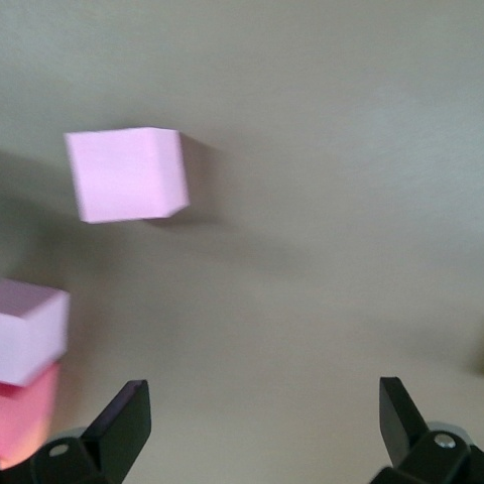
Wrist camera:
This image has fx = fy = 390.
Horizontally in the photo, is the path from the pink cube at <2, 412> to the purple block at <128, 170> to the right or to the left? Right
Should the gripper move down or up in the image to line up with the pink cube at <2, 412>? Down
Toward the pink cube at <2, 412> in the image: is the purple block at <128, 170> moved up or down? Down
